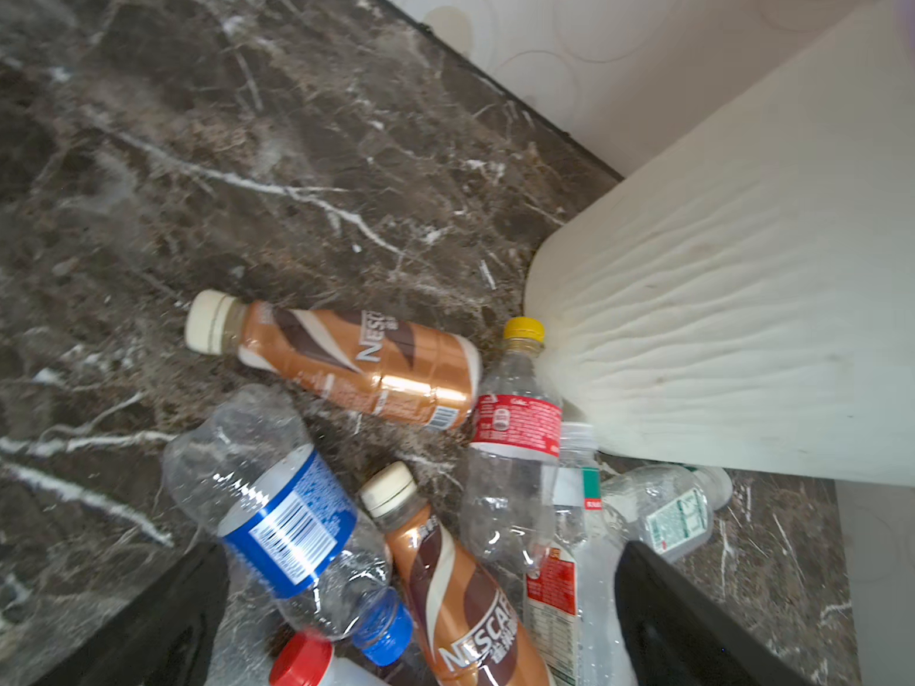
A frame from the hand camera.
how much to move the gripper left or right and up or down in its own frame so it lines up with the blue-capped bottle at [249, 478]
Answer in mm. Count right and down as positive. [-75, 43]
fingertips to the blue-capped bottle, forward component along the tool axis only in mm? 73
